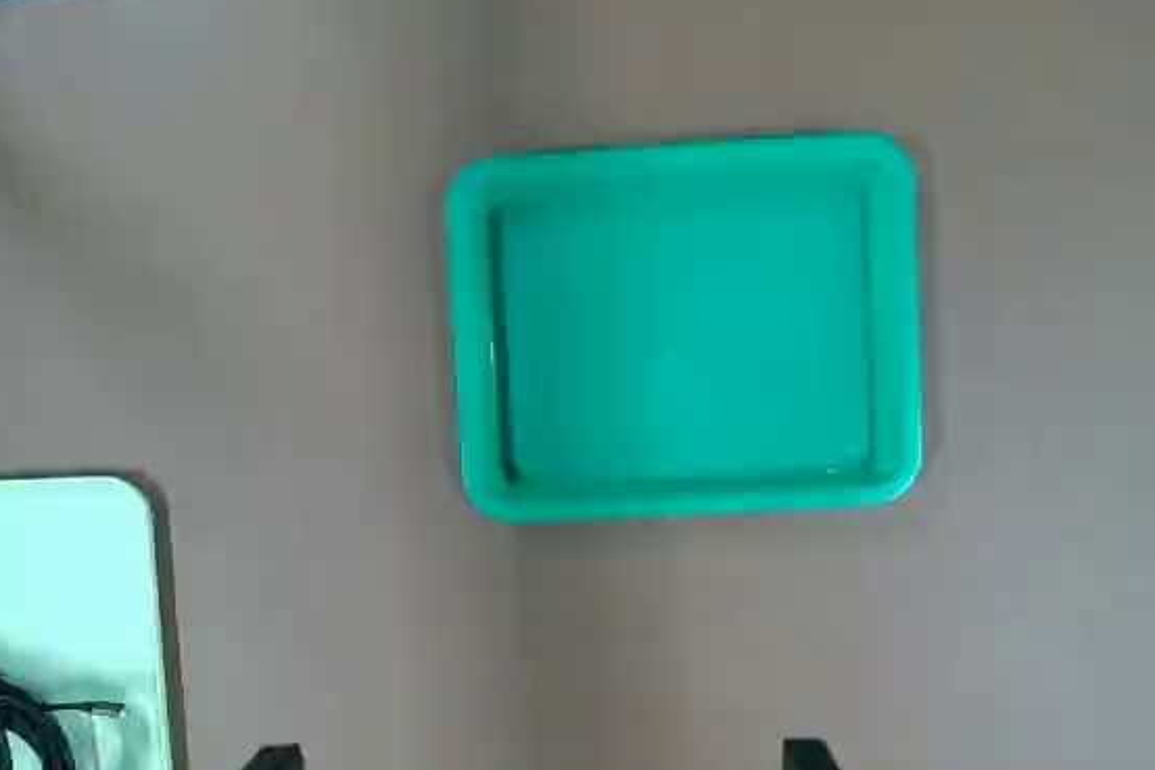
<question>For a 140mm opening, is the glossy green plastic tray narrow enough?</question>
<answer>No.</answer>
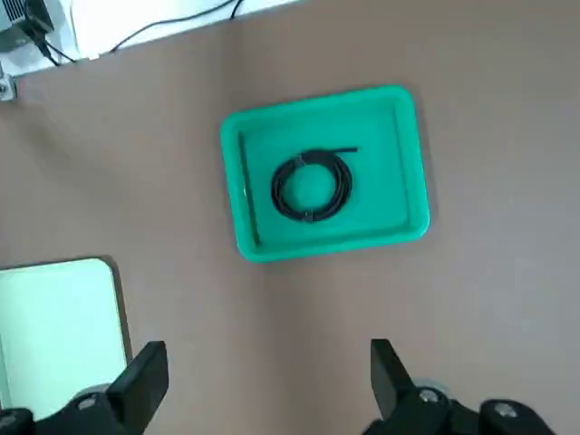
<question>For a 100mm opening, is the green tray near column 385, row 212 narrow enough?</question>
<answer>No.</answer>
